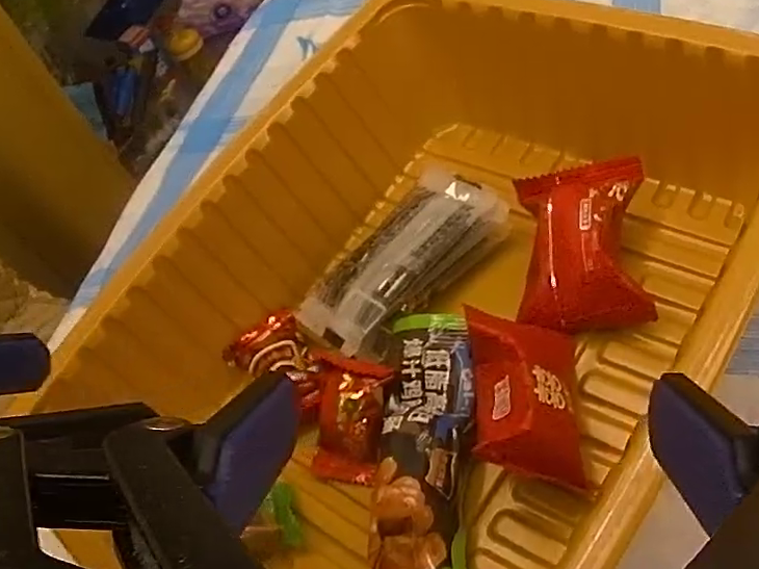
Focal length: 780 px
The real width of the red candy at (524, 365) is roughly 0.032 m.
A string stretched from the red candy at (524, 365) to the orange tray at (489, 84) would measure 0.148 m.
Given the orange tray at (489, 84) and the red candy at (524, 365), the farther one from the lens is the orange tray.
